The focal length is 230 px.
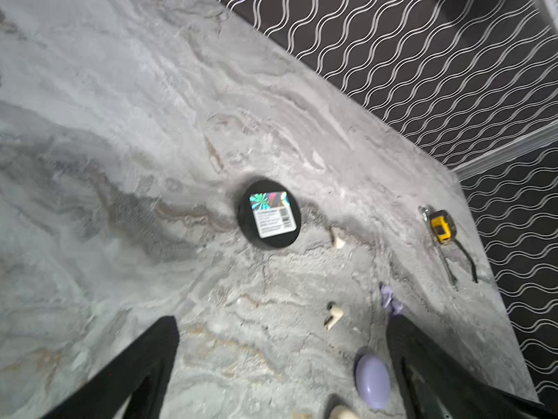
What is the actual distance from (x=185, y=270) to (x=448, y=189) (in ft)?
2.602

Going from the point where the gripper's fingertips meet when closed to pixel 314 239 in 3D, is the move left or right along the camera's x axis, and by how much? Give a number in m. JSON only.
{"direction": "right", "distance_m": 0.047}

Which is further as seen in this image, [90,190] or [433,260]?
[433,260]

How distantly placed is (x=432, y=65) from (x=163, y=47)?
1.882 ft

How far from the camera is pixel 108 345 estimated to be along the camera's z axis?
185mm

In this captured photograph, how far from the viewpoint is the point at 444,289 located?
48.4 cm

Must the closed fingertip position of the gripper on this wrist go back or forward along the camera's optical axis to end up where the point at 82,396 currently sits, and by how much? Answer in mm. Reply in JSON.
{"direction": "back", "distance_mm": 32}

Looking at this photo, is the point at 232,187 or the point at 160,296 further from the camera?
the point at 232,187

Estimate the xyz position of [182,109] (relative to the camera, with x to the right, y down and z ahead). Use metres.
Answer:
(-0.119, -0.115, 0.287)

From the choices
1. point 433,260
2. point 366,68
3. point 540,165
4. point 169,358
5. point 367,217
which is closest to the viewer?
point 169,358

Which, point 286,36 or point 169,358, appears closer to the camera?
point 169,358

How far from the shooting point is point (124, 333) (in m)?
0.192

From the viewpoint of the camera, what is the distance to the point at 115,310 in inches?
7.63

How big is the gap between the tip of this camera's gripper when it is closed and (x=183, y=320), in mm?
155

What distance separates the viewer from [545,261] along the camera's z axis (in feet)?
2.011

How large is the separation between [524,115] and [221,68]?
835 millimetres

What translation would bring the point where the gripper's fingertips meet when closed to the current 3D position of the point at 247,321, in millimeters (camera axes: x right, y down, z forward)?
(-35, 60, 149)

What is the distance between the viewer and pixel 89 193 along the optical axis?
8.24 inches

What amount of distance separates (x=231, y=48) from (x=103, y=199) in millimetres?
300

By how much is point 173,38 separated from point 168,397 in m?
0.386

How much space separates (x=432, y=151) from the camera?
77.1cm

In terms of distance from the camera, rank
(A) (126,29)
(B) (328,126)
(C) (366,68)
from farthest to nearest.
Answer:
(C) (366,68), (B) (328,126), (A) (126,29)

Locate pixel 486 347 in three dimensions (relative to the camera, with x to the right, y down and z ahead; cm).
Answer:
(44.0, 27.2, 49.7)

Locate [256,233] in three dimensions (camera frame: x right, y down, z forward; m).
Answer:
(-0.025, 0.023, 0.260)

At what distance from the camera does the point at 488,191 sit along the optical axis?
2.517ft

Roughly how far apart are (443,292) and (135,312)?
0.540 meters

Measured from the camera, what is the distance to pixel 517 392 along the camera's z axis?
1.642ft
